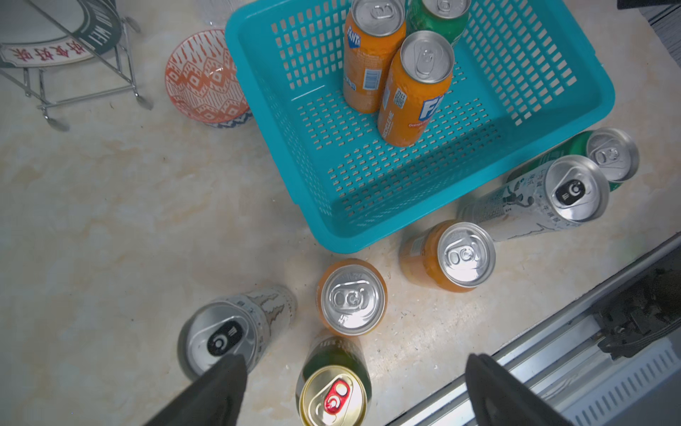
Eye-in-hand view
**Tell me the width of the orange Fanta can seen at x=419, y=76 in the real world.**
6.0 cm.

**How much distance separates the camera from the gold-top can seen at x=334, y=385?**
18.3 cm.

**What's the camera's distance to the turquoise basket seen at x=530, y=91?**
30.8 cm.

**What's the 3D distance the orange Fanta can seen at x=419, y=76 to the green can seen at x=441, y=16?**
6.8 cm.

